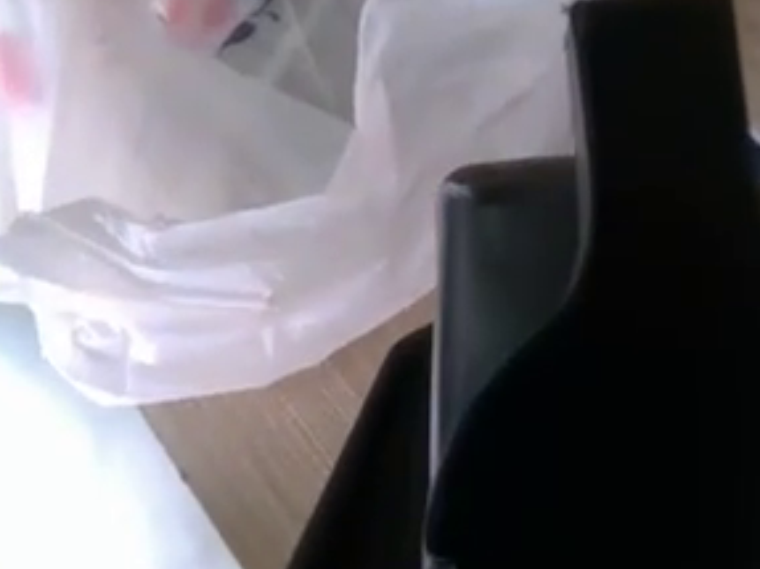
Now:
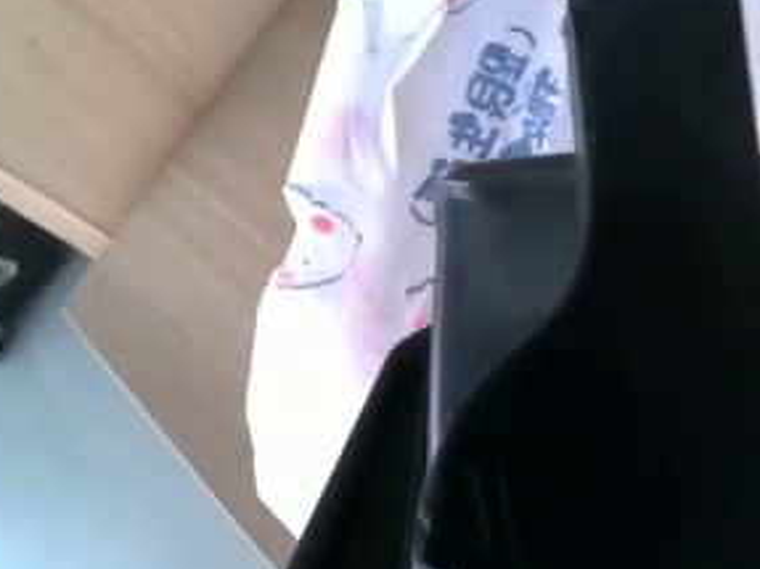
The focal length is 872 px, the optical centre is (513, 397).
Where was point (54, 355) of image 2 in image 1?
hidden
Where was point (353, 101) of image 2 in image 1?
out of view
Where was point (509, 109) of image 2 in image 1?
out of view
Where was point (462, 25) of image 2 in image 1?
out of view
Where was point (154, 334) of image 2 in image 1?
out of view
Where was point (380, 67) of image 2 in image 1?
out of view
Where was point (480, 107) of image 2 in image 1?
out of view
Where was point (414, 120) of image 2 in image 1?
out of view
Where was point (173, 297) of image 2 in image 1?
out of view
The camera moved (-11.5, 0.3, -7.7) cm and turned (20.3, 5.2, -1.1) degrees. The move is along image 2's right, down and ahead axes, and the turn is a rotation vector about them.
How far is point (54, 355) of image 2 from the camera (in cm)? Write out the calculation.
Match in image 1: hidden, so can't triangulate
Depth by eye ≈ 196.7 cm
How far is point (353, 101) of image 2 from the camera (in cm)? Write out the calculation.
Match in image 1: out of view, so can't triangulate
Depth by eye ≈ 40.0 cm
